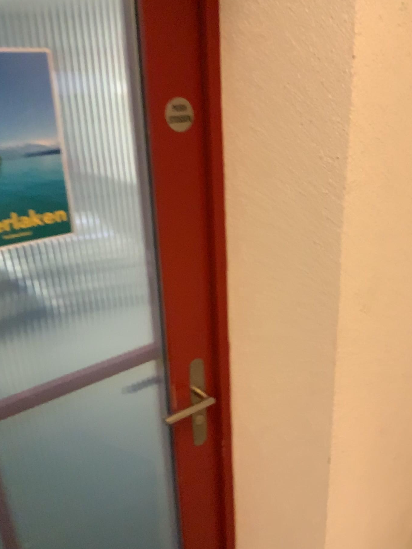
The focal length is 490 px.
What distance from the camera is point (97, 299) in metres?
2.24

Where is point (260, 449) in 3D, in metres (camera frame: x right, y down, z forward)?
(0.12, 0.39, 1.10)

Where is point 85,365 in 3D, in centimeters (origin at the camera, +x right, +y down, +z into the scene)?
(-57, 43, 234)

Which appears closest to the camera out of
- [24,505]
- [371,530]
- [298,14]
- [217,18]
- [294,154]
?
[298,14]

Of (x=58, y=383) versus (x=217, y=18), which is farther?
(x=58, y=383)

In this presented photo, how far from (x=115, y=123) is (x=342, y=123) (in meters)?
1.42

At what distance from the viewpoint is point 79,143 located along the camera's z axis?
1947mm

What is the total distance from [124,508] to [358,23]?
41.9 inches

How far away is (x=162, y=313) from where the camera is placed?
1.01 m

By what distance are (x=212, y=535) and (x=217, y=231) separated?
0.82 metres

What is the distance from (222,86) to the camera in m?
0.89

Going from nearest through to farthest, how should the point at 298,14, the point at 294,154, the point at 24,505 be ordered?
the point at 298,14, the point at 294,154, the point at 24,505

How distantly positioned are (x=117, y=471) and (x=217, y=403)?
0.27m

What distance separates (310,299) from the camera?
85 cm

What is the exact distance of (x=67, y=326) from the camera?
2.32 meters

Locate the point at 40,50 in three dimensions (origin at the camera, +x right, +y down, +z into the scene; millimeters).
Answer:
(-258, -350, 762)

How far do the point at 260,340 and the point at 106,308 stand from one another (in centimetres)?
135

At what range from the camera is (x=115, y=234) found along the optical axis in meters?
2.07

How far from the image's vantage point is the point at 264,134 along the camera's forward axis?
2.74ft

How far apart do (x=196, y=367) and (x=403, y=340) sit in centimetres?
44

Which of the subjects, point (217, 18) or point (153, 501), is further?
point (153, 501)

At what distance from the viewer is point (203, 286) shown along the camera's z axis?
3.44 ft

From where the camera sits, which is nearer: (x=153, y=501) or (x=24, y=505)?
(x=24, y=505)
